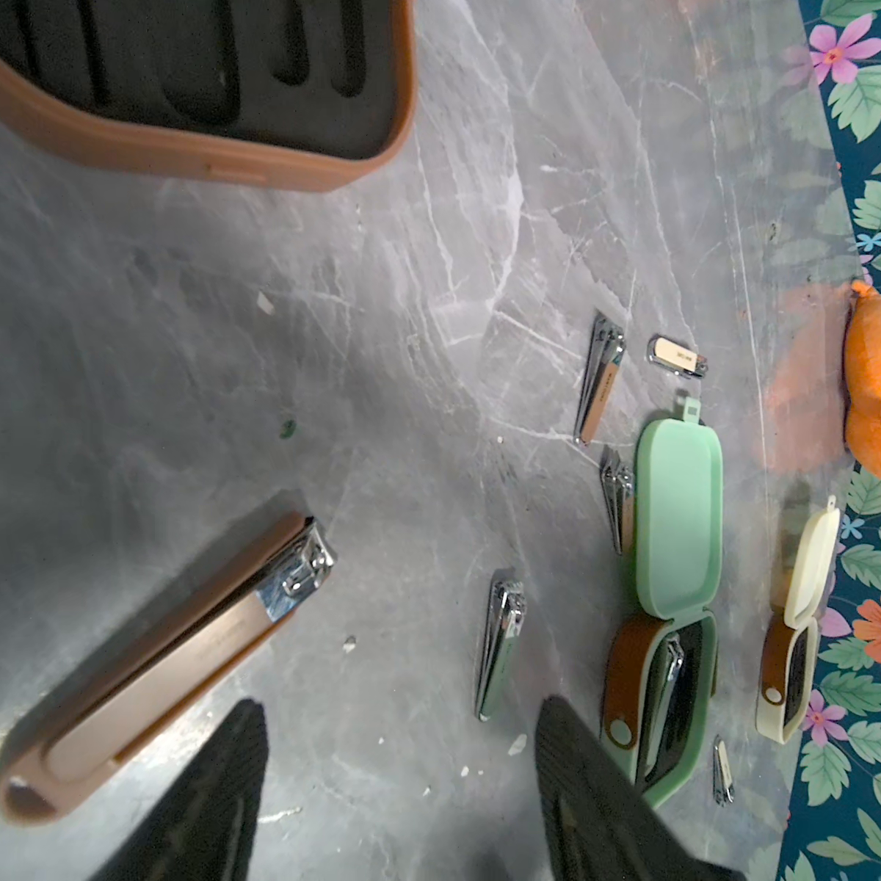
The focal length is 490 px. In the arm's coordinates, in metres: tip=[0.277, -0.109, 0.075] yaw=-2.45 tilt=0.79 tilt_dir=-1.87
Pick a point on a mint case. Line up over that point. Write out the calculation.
Mint case: at (678, 519)
Spot straight below the gripper: (287, 631)
Gap right in the image: about 0.258 m
Gap up in the image: about -0.006 m (measured parallel to the ground, though from here the point appears above the landing spot)
Image right, in the arm's axes = (cos(yaw), sin(yaw)) = (cos(-2.45), sin(-2.45)) = (-0.770, -0.638)
Image up, in the arm's axes = (-sin(yaw), cos(yaw)) = (0.638, -0.770)
Move = gap right * image right + gap up * image up = 0.258 * (-0.770, -0.638) + (-0.006) * (0.638, -0.770) = (-0.202, -0.160) m
Goal = tip + move = (0.277, -0.109) + (-0.202, -0.160) = (0.075, -0.269) m
Distance to move = sqrt((-0.202)^2 + (-0.160)^2) = 0.258 m
Already lined up (within 0.02 m)? 0.258 >= 0.02, so no
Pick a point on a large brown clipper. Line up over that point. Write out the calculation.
Large brown clipper: at (171, 669)
Spot straight below the gripper: (287, 631)
Gap right in the image: about -0.029 m
Gap up in the image: about -0.002 m
Image right, in the arm's axes = (cos(yaw), sin(yaw)) = (cos(-2.45), sin(-2.45)) = (-0.770, -0.638)
Image up, in the arm's axes = (-sin(yaw), cos(yaw)) = (0.638, -0.770)
Move = gap right * image right + gap up * image up = -0.029 * (-0.770, -0.638) + (-0.002) * (0.638, -0.770) = (0.021, 0.020) m
Goal = tip + move = (0.277, -0.109) + (0.021, 0.020) = (0.298, -0.089) m
Distance to move = sqrt(0.021^2 + 0.020^2) = 0.029 m
Already lined up (within 0.02 m)? 0.029 >= 0.02, so no
